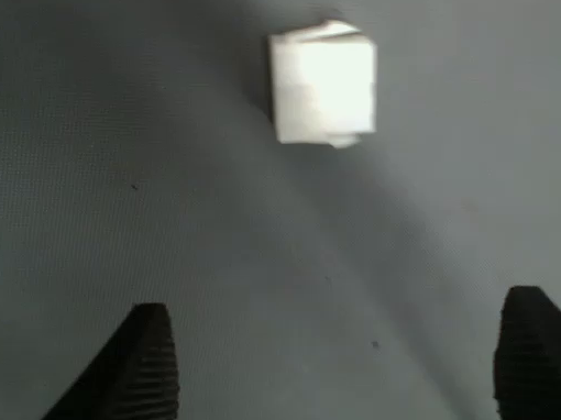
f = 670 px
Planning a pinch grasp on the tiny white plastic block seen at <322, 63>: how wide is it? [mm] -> Around 25 mm, I'd say.
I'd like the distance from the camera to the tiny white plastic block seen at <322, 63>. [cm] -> I'd estimate 15.9 cm.
